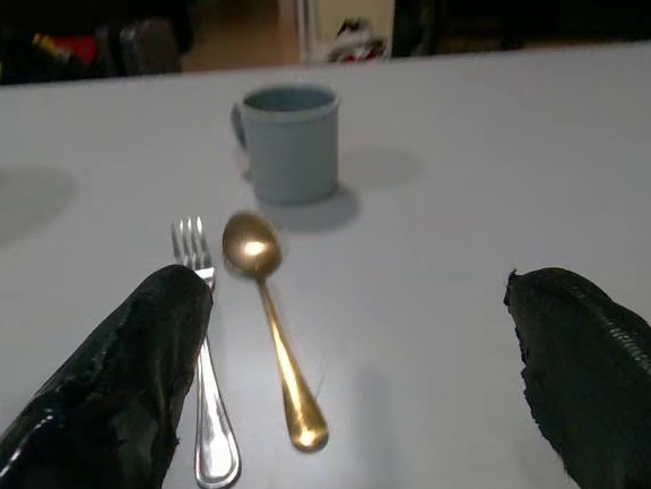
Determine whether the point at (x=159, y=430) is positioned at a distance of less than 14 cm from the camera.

Yep.

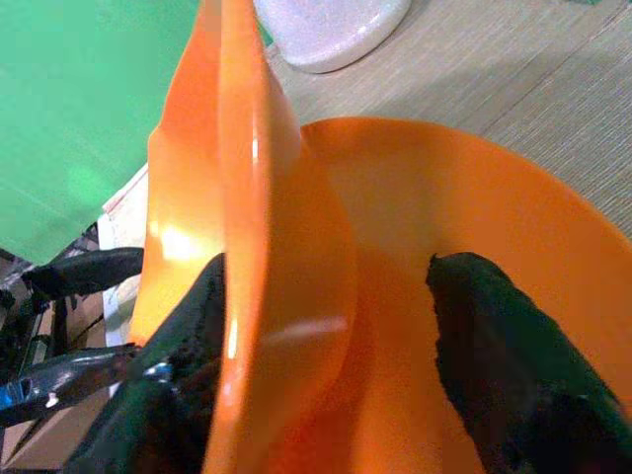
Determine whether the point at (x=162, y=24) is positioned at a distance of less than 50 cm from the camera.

Yep.

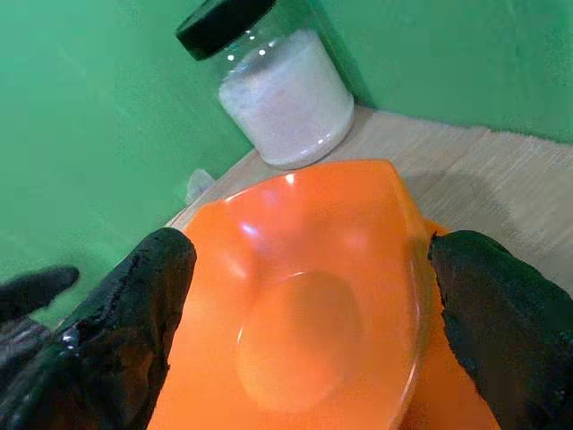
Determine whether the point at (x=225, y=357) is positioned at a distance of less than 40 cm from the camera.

Yep.

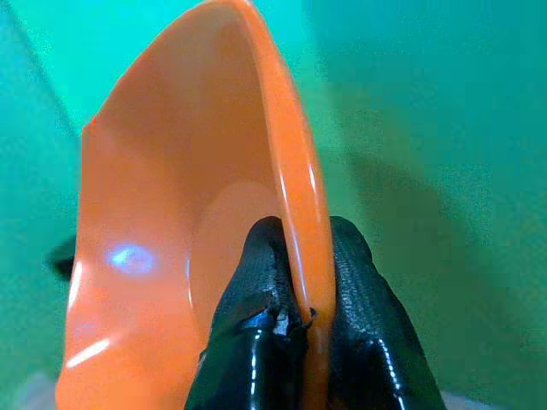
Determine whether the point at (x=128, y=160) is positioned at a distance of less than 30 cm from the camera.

Yep.

